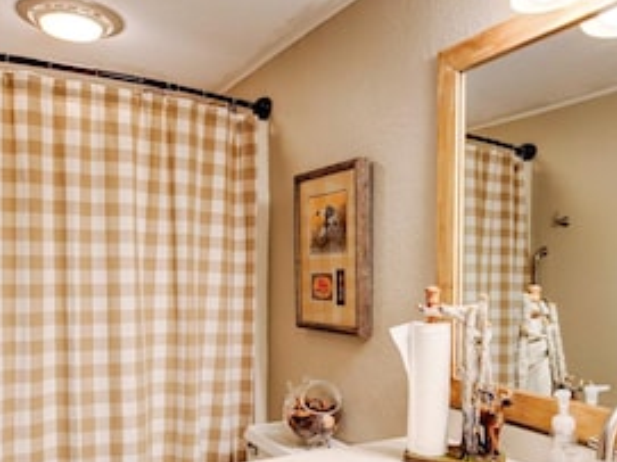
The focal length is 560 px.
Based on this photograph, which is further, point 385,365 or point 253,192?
point 253,192

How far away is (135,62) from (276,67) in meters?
0.60

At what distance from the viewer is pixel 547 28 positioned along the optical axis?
124 cm

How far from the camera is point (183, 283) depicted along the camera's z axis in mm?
2132

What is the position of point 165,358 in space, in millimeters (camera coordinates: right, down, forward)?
(-533, 493, 2089)

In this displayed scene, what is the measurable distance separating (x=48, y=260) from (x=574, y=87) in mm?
1654

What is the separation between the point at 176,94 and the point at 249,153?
0.34m

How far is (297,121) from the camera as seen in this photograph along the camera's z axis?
86.4 inches

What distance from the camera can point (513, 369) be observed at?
129 cm

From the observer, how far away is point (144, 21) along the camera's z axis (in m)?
2.08

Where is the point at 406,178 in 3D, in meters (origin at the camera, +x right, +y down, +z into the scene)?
(0.29, -0.14, 1.64)

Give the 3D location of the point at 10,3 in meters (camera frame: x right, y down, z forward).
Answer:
(-0.96, -0.72, 1.98)

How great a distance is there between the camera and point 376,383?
1.68 metres

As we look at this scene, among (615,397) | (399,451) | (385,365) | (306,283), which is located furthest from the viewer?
(306,283)

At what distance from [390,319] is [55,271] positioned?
115 cm

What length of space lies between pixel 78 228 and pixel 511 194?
1420 mm

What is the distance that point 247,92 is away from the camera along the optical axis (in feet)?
8.47

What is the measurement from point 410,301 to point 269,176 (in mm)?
1023

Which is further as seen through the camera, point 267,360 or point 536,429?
point 267,360

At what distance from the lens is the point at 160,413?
2057 millimetres

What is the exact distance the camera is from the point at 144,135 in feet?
6.92

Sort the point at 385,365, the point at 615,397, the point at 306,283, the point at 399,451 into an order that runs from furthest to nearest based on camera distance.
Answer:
1. the point at 306,283
2. the point at 385,365
3. the point at 399,451
4. the point at 615,397

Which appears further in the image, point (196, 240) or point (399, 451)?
point (196, 240)
